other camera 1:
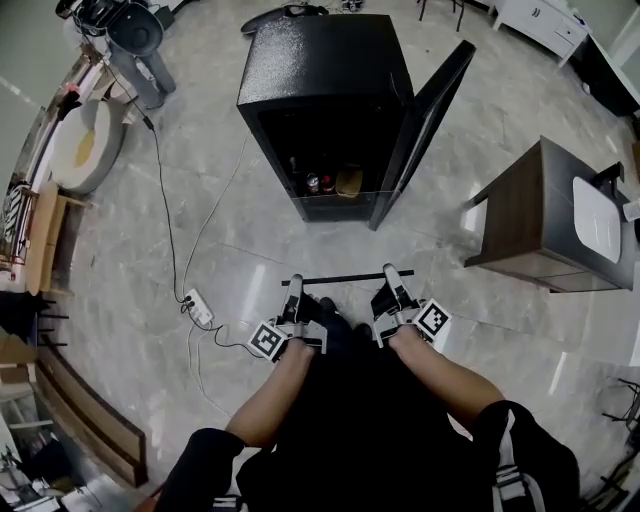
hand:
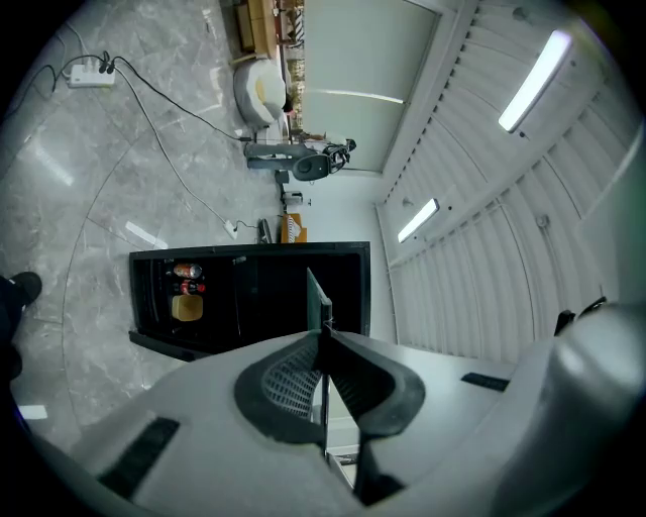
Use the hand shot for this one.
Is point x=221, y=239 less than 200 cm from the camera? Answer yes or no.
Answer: yes
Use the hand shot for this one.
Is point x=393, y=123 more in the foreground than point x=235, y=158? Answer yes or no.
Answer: no
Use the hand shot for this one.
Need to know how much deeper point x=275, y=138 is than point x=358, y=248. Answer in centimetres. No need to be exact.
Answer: 167 cm
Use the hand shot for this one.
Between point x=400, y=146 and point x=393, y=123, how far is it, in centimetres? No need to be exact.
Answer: 48 cm
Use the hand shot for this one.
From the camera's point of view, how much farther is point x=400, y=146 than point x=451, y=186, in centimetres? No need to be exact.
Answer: 74 cm
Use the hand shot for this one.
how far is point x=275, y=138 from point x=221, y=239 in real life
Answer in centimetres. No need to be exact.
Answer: 204 cm
